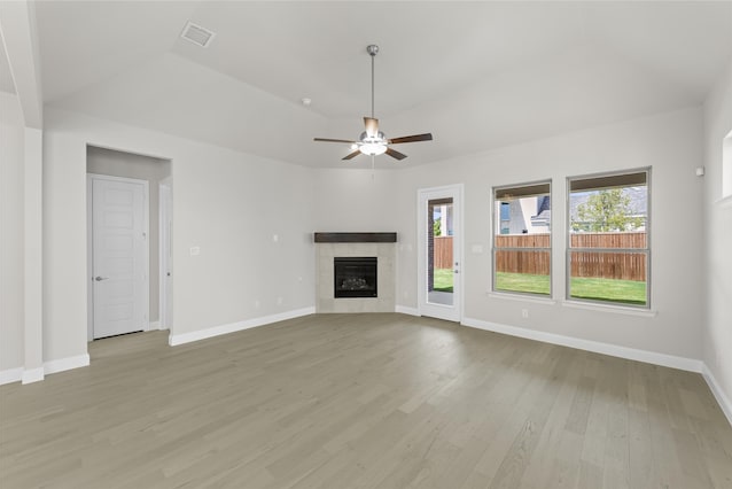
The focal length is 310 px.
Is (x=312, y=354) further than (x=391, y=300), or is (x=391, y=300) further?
(x=391, y=300)

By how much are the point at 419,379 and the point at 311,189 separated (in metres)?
4.34

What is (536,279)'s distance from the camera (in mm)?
4757

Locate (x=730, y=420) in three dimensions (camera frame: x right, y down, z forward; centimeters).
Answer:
(289, 140, 248)

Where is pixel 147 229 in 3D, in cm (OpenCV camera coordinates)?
(-362, -25, 518)

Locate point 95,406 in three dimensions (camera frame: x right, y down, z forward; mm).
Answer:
(-2399, 1442, 2778)

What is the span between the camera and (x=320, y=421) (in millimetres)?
2518

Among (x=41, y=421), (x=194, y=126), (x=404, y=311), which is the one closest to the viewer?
(x=41, y=421)

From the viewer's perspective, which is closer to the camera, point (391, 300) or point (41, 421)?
point (41, 421)

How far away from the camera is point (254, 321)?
5.40 metres

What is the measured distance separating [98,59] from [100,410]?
3.22m

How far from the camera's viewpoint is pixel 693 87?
3160mm

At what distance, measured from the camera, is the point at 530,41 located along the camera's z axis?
3130 mm

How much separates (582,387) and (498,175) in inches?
124

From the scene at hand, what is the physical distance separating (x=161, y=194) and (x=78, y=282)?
2.07 metres

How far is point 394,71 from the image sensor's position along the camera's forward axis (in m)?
3.63

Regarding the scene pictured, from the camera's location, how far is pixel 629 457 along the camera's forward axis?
2.09 metres

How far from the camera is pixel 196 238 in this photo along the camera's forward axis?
186 inches

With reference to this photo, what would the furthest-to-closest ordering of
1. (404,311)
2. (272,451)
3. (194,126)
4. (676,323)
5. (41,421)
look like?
(404,311)
(194,126)
(676,323)
(41,421)
(272,451)

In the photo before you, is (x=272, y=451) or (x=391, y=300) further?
(x=391, y=300)

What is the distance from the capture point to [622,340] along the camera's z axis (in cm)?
389

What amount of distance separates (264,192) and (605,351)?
562 cm

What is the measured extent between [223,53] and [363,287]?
4570mm
